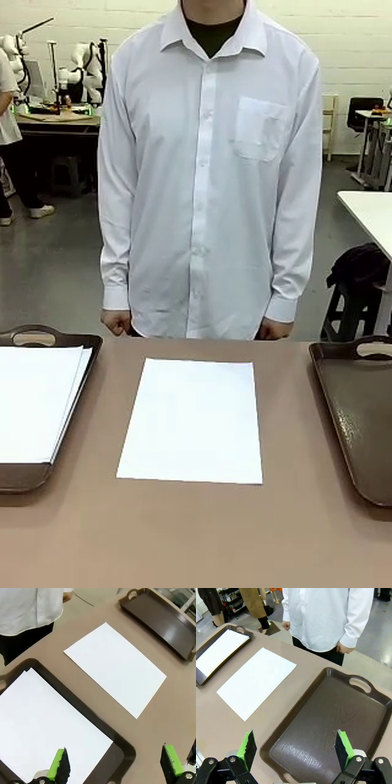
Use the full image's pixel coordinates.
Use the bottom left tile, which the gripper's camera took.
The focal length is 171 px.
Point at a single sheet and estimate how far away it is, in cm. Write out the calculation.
Location: (115, 669)
Edge pixels: (84, 636), (151, 697)
Size in pixels = sqrt((151 - 84)^2 + (697 - 636)^2) = 91 px
True size: about 29.6 cm
Distance = focal length * true size / size in pixels = 171 * 29.6 / 91 = 55.6 cm
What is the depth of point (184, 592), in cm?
293.5
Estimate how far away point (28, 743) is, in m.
0.38
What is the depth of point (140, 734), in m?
0.48
